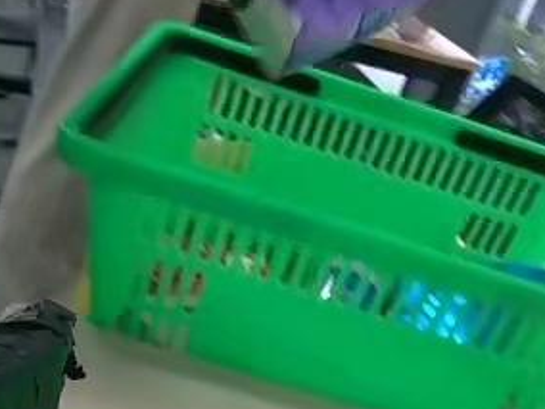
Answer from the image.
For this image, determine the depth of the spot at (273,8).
I'd say 419 millimetres.
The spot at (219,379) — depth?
The spot at (219,379) sits about 458 millimetres away.
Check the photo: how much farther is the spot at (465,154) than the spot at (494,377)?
About 220 millimetres further away.
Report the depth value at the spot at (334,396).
Looks like 472 millimetres.
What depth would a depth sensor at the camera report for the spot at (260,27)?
It's roughly 428 millimetres from the lens.
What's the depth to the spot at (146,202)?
It's 431 millimetres away.
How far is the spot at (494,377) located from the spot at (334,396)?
approx 97 millimetres
